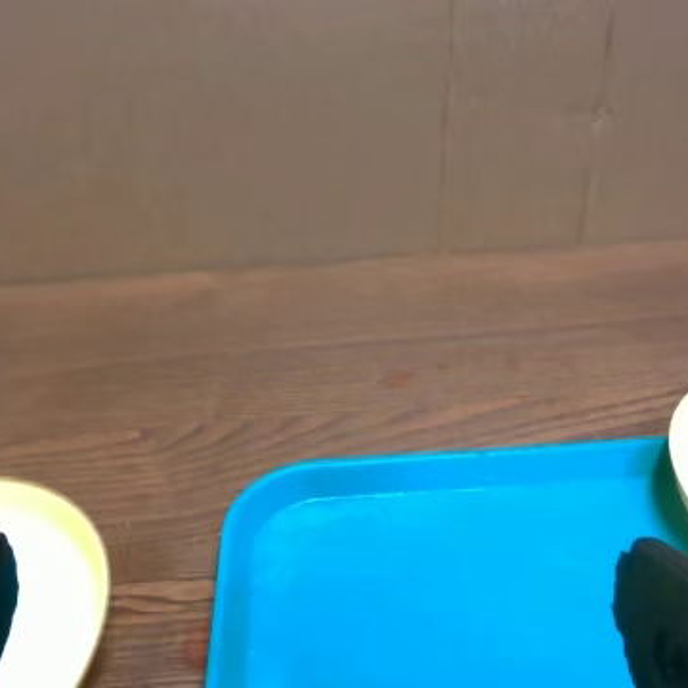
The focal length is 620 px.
- How far away from the fingertips is the tray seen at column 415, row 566 in metres?
= 0.21
